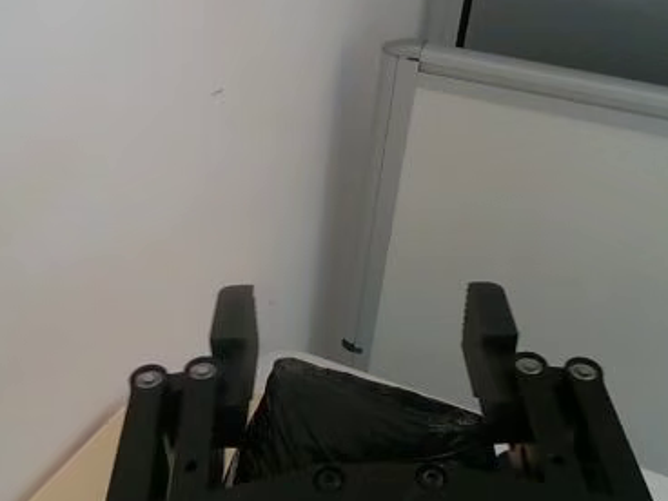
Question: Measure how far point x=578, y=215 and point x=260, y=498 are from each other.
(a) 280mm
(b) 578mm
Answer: (b) 578mm

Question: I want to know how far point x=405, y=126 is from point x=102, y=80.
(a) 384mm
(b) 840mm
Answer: (a) 384mm

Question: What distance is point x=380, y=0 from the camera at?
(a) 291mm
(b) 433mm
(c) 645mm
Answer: (c) 645mm

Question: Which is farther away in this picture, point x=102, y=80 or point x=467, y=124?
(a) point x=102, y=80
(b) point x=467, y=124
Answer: (b) point x=467, y=124

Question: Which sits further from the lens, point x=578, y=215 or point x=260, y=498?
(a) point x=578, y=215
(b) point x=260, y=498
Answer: (a) point x=578, y=215

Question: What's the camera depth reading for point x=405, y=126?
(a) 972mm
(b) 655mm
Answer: (b) 655mm

